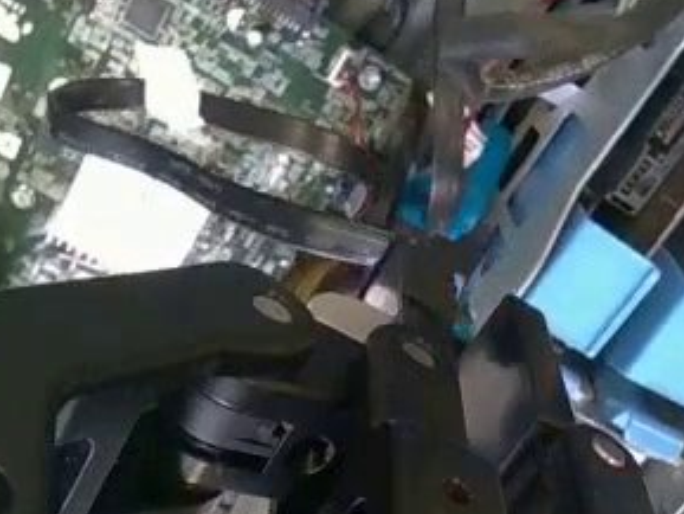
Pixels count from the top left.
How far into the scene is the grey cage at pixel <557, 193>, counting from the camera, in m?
0.217 metres

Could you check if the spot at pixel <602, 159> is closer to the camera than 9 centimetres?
no

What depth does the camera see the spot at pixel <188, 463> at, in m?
0.105 metres

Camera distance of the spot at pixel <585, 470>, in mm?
111 millimetres

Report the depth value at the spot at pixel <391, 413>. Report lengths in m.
0.103 metres

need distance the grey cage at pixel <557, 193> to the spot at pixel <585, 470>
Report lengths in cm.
11.5 centimetres

